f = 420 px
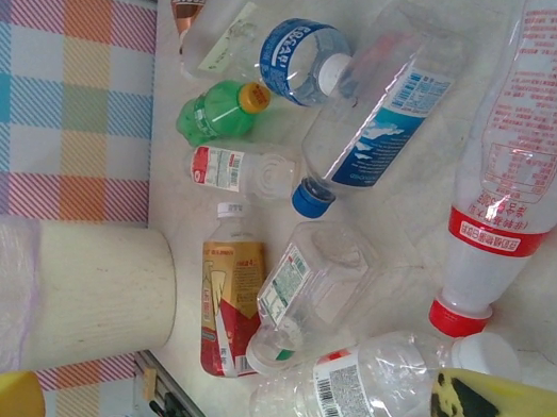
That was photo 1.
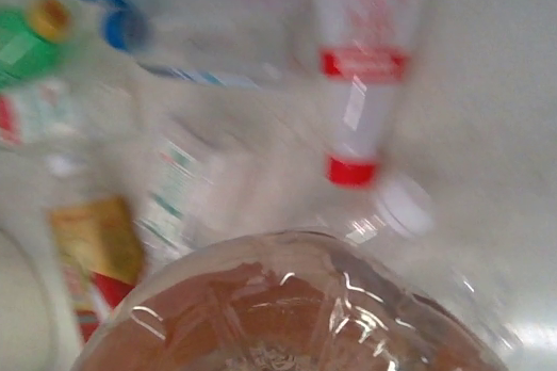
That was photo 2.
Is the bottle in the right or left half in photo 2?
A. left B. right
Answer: A
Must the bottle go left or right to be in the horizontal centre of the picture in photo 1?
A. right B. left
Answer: B
